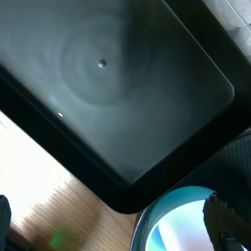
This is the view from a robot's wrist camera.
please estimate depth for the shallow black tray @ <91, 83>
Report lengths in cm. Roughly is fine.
About 24 cm.

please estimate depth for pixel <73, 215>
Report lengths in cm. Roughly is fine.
About 28 cm.

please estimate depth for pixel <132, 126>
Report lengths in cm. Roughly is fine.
About 25 cm.

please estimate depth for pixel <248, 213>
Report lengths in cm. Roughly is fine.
About 8 cm.

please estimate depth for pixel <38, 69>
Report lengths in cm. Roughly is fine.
About 23 cm.

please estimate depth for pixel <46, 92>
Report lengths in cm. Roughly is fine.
About 24 cm.

